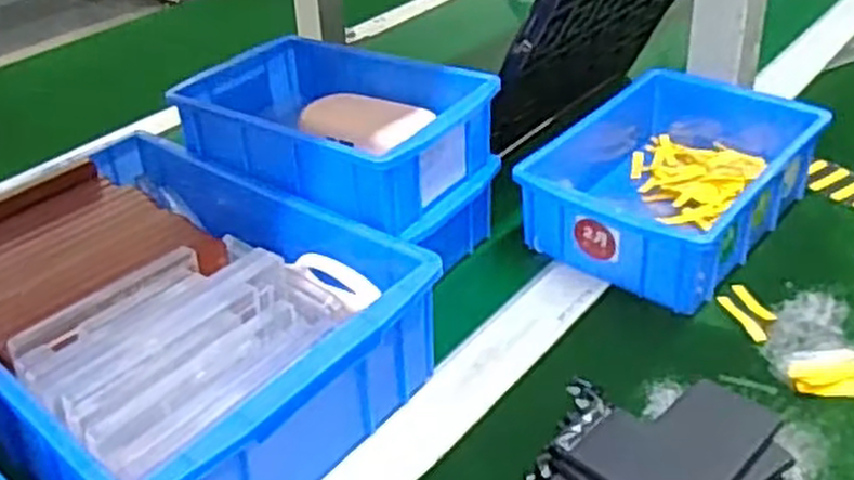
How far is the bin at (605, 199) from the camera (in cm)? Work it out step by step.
Endpoints: (526, 243), (831, 115)
Real size ≈ 23.5 cm
Size in pixels = sqrt((831 - 526)^2 + (243 - 115)^2) = 331 px
Focal length ≈ 840 px
Depth = focal length * real size / size in pixels = 840 * 23.5 / 331 = 59.6 cm
